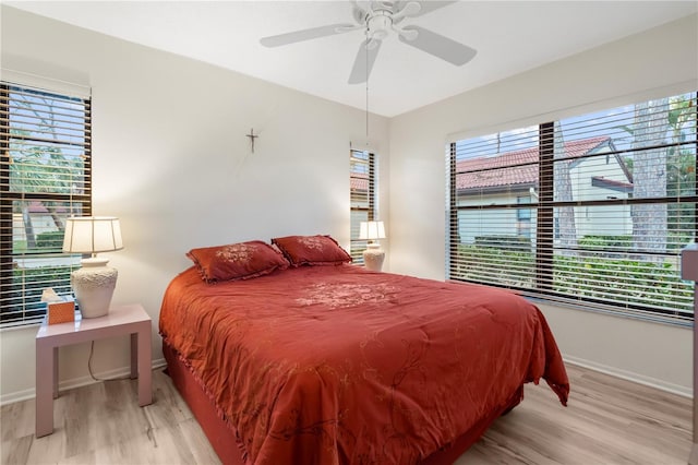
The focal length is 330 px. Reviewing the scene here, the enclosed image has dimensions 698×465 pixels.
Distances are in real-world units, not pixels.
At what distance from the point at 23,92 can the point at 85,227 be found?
109cm

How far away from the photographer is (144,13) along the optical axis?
2.31 m

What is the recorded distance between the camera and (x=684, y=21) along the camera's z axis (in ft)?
7.67

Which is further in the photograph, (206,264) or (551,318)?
(551,318)

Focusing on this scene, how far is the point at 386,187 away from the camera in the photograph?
4.59m

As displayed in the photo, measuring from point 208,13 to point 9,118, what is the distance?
1509 mm

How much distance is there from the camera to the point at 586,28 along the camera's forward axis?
248 centimetres

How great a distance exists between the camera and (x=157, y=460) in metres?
1.66

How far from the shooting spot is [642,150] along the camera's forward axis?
99.9 inches

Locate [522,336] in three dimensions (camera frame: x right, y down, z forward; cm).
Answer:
(97, 58, 185)

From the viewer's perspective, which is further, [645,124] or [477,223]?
[477,223]

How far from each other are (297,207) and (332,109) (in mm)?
1284

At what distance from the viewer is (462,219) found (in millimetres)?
3832

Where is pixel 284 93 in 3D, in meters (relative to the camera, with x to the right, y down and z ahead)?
(-0.69, -1.48, 3.53)

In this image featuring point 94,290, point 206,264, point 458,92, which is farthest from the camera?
point 458,92

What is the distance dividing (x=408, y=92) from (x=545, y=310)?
2.63m

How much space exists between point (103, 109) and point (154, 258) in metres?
1.20

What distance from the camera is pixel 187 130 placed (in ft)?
9.64

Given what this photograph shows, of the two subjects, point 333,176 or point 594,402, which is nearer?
point 594,402

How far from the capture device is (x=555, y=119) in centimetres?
299

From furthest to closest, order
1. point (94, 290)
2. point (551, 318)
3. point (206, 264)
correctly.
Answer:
1. point (551, 318)
2. point (206, 264)
3. point (94, 290)

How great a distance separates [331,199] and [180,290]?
6.61 ft

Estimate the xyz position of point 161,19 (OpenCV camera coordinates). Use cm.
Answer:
(-134, -152, 237)
